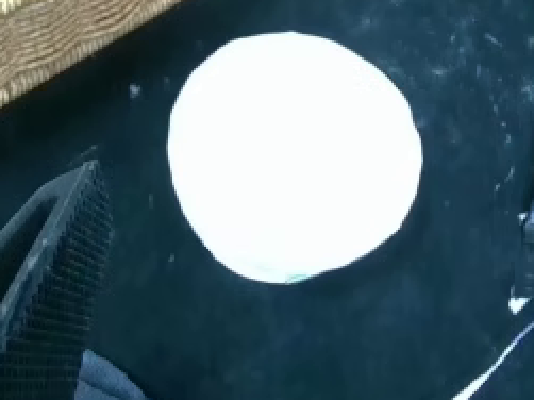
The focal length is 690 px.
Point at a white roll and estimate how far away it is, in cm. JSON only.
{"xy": [292, 135], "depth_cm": 27.8}
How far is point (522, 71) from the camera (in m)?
0.36
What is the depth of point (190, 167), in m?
0.27
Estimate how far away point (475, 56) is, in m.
0.36
